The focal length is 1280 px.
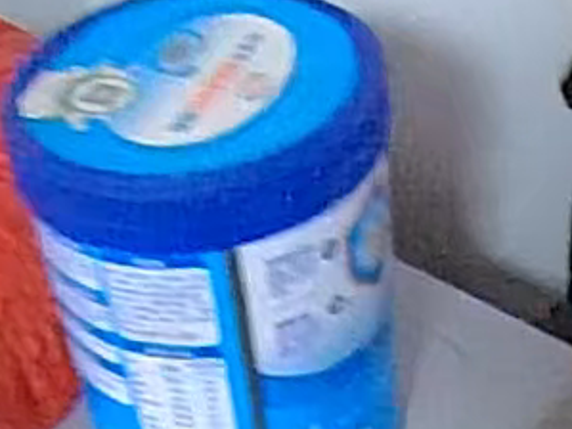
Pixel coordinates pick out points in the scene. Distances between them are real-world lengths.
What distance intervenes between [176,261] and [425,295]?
19.9cm

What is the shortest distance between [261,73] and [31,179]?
3.26 inches

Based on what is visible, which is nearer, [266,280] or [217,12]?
[266,280]

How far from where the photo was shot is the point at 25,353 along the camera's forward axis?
1.757 feet

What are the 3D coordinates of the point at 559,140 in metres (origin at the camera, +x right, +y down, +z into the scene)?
(0.138, -0.037, 0.648)

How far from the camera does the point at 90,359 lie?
0.451 meters

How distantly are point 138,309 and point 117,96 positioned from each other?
0.071 metres

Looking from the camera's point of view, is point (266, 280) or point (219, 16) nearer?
point (266, 280)

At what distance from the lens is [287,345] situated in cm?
42.9

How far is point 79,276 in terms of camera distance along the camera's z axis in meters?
0.425

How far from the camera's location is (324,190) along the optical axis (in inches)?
16.26

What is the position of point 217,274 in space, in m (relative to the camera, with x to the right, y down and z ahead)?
(-0.022, 0.019, 0.404)

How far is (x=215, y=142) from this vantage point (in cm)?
40.6

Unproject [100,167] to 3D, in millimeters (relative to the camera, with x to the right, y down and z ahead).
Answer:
(-58, -15, 405)

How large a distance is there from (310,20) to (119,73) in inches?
2.71

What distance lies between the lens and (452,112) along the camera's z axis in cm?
74.1

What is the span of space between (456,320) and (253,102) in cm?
18.0

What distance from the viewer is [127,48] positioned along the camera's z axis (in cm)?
45.4

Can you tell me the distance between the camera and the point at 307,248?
413 mm

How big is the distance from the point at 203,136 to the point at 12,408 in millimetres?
179
